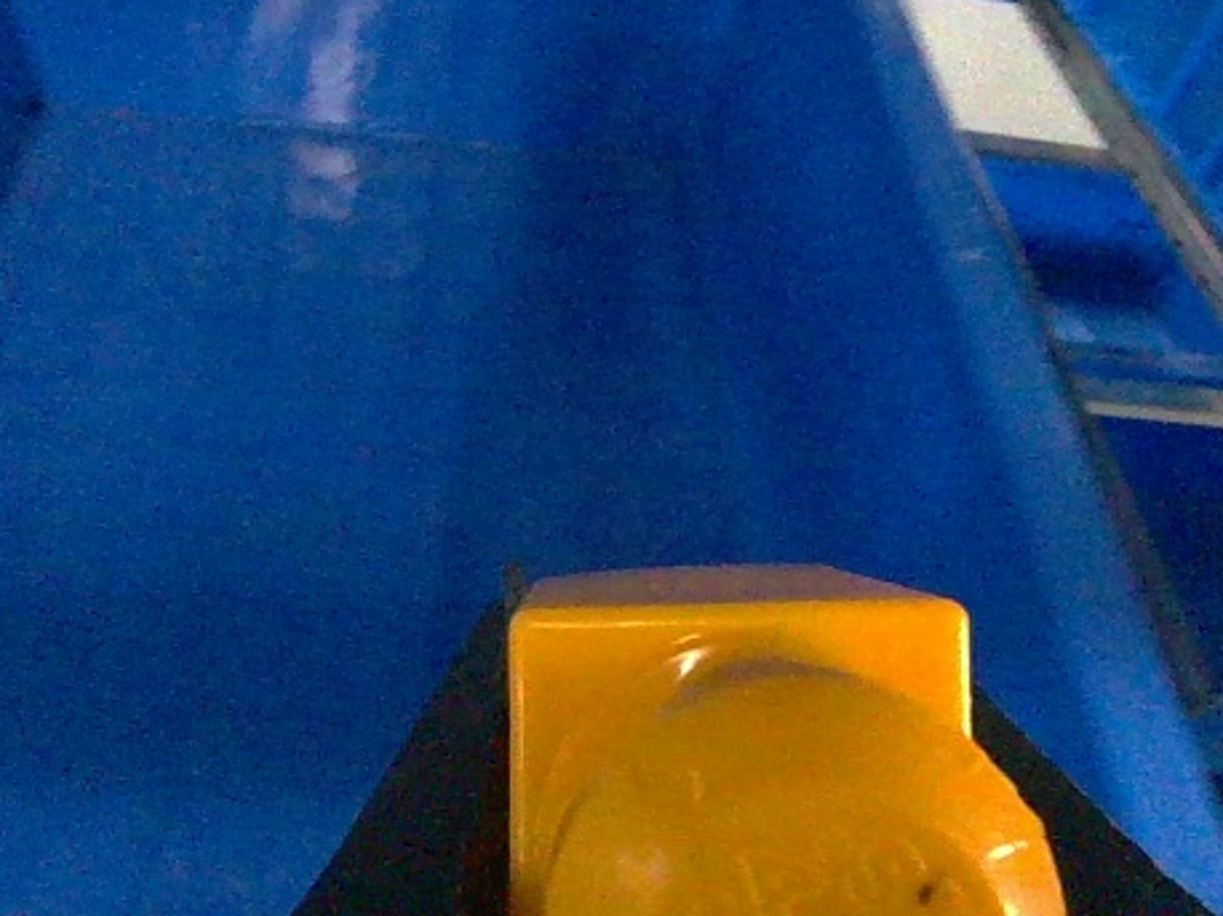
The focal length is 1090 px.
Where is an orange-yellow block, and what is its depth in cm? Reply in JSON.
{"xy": [767, 810], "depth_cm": 6.0}
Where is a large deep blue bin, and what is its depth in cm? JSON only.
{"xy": [383, 409], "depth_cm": 42.7}
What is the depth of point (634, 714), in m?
0.072
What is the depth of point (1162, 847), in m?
0.179
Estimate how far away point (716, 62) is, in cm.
48.4
